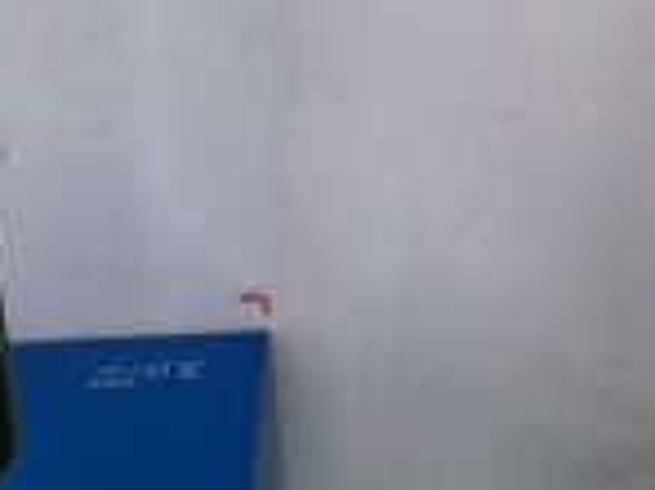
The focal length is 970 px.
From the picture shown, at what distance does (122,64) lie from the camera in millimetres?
300

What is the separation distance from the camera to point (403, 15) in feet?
0.973

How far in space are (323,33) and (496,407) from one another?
142 mm

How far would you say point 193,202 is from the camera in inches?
12.36

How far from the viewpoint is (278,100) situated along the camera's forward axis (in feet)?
0.998

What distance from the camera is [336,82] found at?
0.992 ft

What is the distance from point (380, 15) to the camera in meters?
0.296

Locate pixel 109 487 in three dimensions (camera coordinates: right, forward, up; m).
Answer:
(-0.053, 0.240, -0.060)

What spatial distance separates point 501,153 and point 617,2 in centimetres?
5.9

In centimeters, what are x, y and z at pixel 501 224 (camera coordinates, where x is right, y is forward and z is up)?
(5.8, 31.7, 0.7)

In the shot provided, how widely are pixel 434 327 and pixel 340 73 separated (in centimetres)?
9.2

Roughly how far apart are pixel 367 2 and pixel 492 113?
0.053 meters

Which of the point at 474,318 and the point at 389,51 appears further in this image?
the point at 474,318

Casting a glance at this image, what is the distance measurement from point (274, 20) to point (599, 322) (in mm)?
149

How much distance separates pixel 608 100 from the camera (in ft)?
1.001

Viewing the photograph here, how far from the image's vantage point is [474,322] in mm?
328

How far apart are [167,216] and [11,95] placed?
0.060 m

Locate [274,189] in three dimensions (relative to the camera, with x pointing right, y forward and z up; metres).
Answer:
(-0.017, 0.313, 0.018)

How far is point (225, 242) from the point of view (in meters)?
0.318
